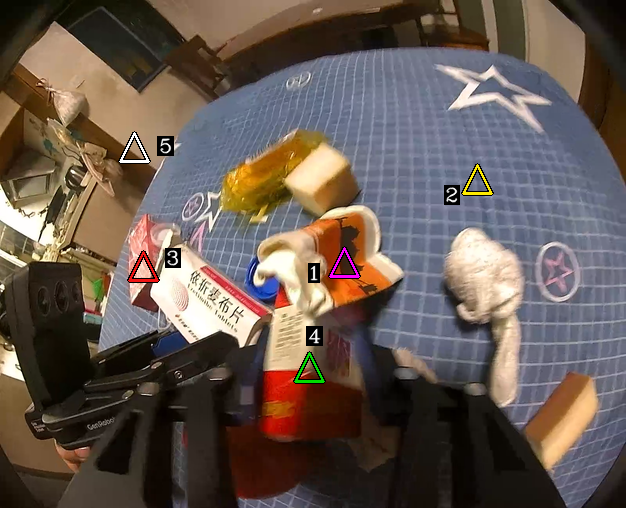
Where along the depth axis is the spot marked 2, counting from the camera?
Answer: 15 centimeters.
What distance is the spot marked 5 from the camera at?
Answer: 93 centimeters.
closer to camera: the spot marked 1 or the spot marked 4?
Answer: The spot marked 4.
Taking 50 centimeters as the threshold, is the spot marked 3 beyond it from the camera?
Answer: No.
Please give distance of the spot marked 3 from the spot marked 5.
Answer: 124 centimeters.
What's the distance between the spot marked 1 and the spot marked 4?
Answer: 7 centimeters.
